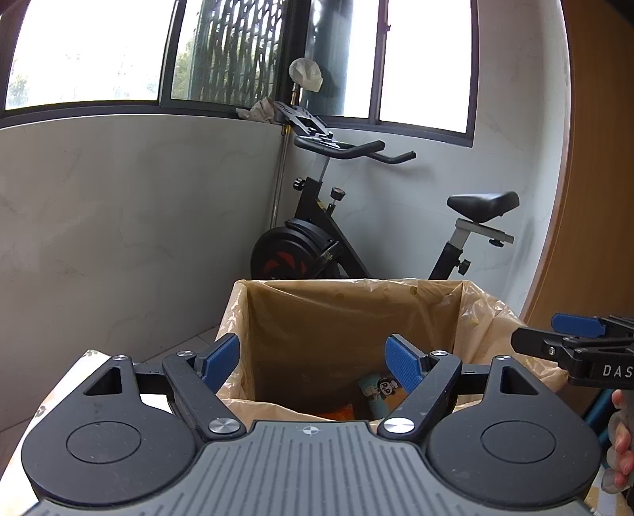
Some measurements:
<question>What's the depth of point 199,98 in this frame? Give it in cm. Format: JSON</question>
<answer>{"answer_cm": 115.3}</answer>
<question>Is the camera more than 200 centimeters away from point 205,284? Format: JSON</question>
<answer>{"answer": false}</answer>
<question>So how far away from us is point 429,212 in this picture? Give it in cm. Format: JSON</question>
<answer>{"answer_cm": 116.3}</answer>
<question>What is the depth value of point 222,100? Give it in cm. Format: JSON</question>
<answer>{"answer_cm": 125.6}</answer>
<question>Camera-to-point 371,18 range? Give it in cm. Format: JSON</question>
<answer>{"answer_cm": 114.6}</answer>
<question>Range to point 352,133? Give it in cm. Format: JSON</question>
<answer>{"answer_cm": 127.0}</answer>
